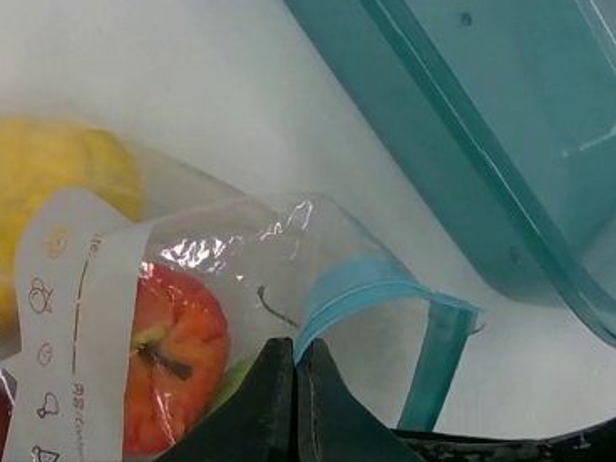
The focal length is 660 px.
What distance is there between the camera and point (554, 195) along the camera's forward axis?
38.5cm

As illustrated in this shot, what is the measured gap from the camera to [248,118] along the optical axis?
0.305m

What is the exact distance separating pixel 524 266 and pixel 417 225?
0.060 meters

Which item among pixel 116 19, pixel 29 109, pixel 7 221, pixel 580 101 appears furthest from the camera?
pixel 580 101

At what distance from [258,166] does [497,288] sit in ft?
0.460

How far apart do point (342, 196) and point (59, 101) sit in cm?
13.4

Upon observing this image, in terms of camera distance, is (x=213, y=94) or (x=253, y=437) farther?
(x=213, y=94)

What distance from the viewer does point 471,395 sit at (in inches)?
13.05

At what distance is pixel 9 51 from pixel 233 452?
23.4cm

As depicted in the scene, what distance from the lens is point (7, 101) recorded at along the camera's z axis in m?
0.258

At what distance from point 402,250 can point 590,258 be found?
12.5 cm

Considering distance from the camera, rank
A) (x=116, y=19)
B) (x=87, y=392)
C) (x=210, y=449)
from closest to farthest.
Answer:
1. (x=210, y=449)
2. (x=87, y=392)
3. (x=116, y=19)

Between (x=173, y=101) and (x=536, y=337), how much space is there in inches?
9.00

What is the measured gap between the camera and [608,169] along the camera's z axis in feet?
1.346

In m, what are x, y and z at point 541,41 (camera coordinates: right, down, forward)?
(0.141, -0.114, 0.404)

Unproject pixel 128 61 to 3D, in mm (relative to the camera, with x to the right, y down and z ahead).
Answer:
(-77, -73, 284)

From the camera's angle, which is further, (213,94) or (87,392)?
(213,94)

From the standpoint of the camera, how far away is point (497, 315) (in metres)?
0.349

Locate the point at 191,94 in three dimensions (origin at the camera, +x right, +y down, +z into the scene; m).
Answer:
(-0.052, -0.060, 0.294)

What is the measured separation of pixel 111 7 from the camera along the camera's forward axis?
28.5cm

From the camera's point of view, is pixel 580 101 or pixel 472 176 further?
pixel 580 101

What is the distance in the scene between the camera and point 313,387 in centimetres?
10.8

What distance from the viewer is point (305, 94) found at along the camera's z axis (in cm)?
32.1
